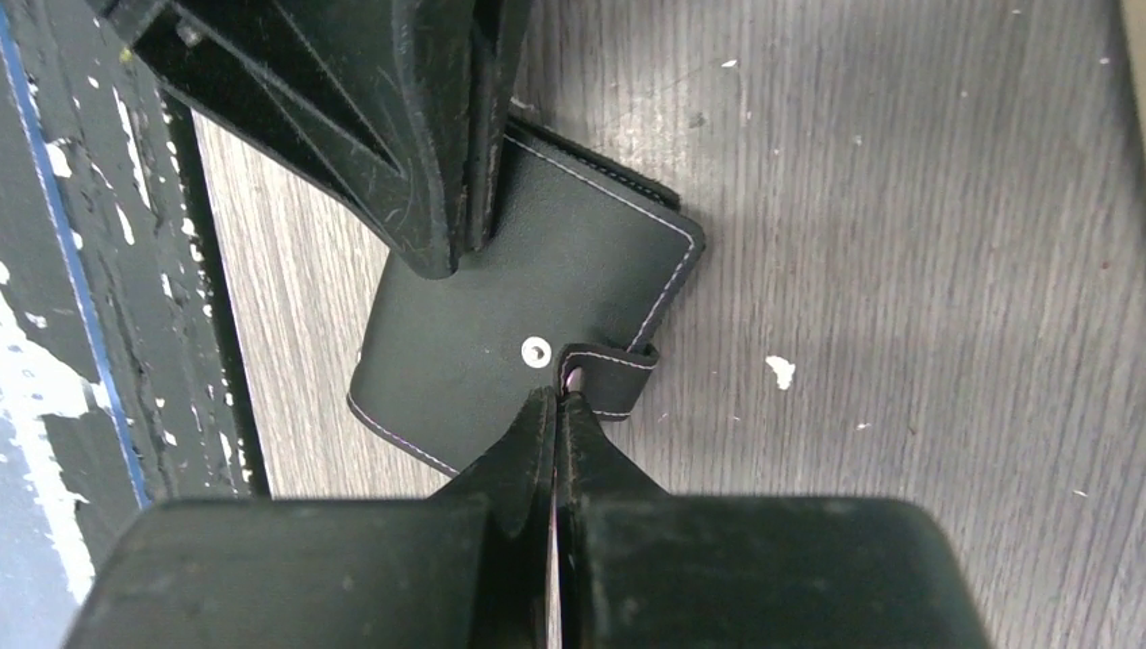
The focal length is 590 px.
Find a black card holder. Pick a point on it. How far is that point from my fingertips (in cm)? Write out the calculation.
Where the fingertips would meet: pixel (554, 402), depth ≈ 14.9 cm
Black card holder: pixel (550, 303), depth ≈ 16.0 cm
Forward = object depth − fingertip depth = 16.0 − 14.9 = 1.1 cm
Right of the fingertips ≈ -0.1 cm
Down from the fingertips ≈ -2.6 cm
Straight-line distance = √(forward² + right² + down²) = √(1.1² + (-0.1)² + (-2.6)²) = 2.8 cm
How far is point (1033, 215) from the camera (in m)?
0.14
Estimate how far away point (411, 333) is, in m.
0.17
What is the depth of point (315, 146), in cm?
13.0
